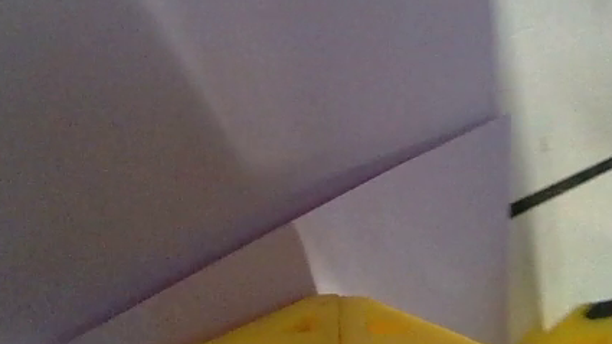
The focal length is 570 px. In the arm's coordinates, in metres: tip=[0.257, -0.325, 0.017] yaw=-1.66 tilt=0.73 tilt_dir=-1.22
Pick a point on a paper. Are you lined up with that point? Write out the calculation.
Paper: pixel (198, 28)
Where the gripper would land if it went straight down: (306, 308)
Gap right in the picture ≈ -0.019 m
Gap up in the picture ≈ 0.048 m
Picture right, in the arm's axes = (cos(yaw), sin(yaw)) = (cos(-1.66), sin(-1.66)) = (-0.089, -0.996)
Picture up, in the arm's axes = (-sin(yaw), cos(yaw)) = (0.996, -0.089)
Move = gap right × picture right + gap up × picture up = -0.019 × (-0.089, -0.996) + 0.048 × (0.996, -0.089) = (0.049, 0.015) m
Target = tip + move = (0.257, -0.325) + (0.049, 0.015) = (0.306, -0.310) m
Length of the move = √(0.049² + 0.015²) = 0.051 m
Lined up (within 0.02 m)? 0.051 ≥ 0.02, so no
